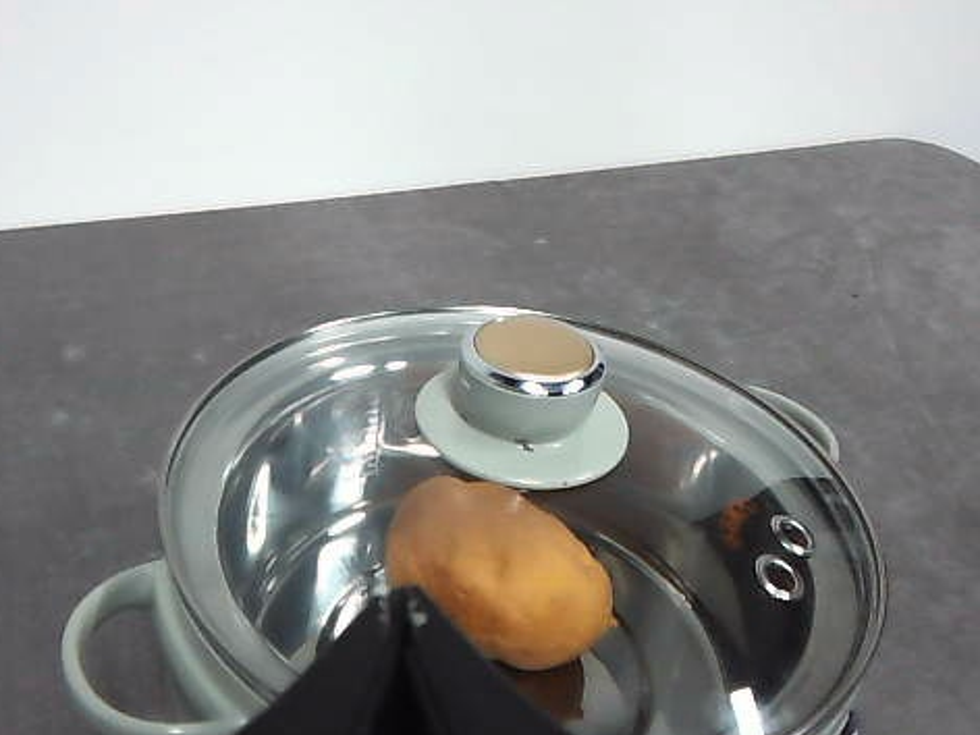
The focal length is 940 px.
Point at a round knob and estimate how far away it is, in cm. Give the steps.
Position in the image: (530, 376)
Edge pixels: (460, 360), (594, 396)
Size in the image = sqrt((594 - 460)^2 + (396 - 360)^2) = 139 px
Actual size ≈ 4.2 cm
Depth = focal length * actual size / size in the image = 940 * 4.2 / 139 = 28.4 cm
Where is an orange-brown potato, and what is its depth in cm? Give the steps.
Position in the image: (497, 561)
Edge pixels: (403, 499), (593, 640)
Size in the image = sqrt((593 - 403)^2 + (640 - 499)^2) = 237 px
Actual size ≈ 8.3 cm
Depth = focal length * actual size / size in the image = 940 * 8.3 / 237 = 32.9 cm
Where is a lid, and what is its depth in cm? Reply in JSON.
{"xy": [727, 530], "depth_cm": 37.0}
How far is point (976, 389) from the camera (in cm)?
66.1
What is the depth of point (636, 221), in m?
0.855
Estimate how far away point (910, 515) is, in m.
0.546
